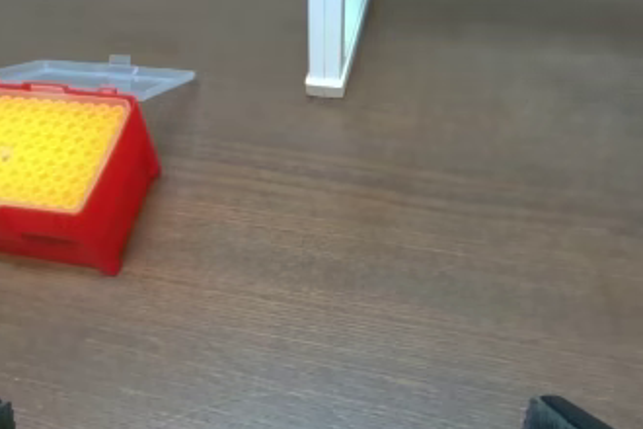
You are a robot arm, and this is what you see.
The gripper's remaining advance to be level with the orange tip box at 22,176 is 23.1 cm.
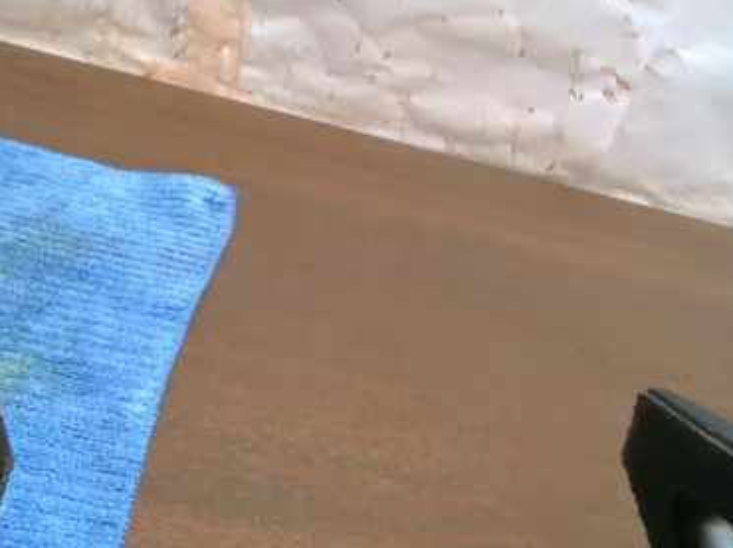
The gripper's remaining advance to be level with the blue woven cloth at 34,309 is 19.0 cm.
